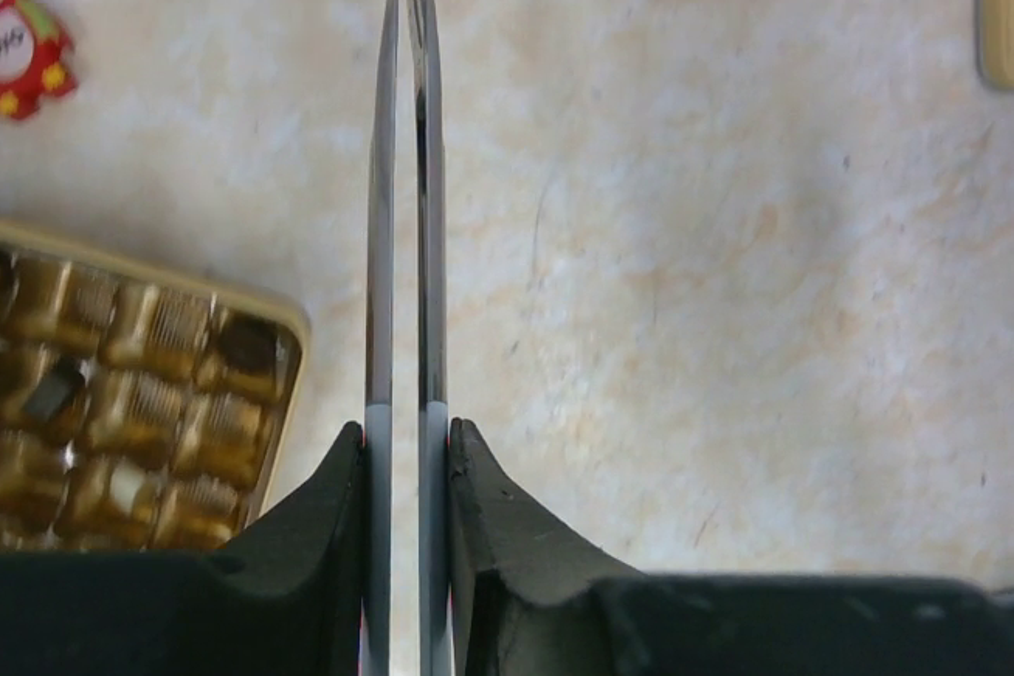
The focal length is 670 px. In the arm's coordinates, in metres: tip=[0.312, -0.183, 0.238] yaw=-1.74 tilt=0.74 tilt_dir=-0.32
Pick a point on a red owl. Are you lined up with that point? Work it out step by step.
Red owl: at (5, 39)
Spot straight below the gripper: (354, 330)
Error right in the picture ≈ -0.159 m
Error up in the picture ≈ 0.137 m
Picture right, in the arm's axes = (cos(yaw), sin(yaw)) = (cos(-1.74), sin(-1.74)) = (-0.168, -0.986)
Picture up, in the arm's axes = (-sin(yaw), cos(yaw)) = (0.986, -0.168)
Move = error right × picture right + error up × picture up = -0.159 × (-0.168, -0.986) + 0.137 × (0.986, -0.168) = (0.162, 0.134) m
New position = tip + move = (0.312, -0.183) + (0.162, 0.134) = (0.474, -0.049) m
Length of the move = √(0.162² + 0.134²) = 0.210 m
Lined up (within 0.02 m)? 0.210 ≥ 0.02, so no
